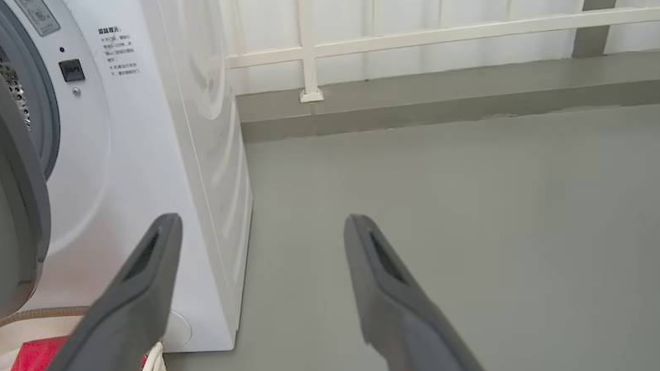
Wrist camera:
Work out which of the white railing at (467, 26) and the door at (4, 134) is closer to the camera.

door

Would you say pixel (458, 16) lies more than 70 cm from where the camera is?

Yes

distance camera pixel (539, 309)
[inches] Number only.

26.7

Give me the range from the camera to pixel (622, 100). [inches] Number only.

50.1

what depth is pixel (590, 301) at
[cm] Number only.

69.0

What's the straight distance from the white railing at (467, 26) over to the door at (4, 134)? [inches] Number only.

47.1

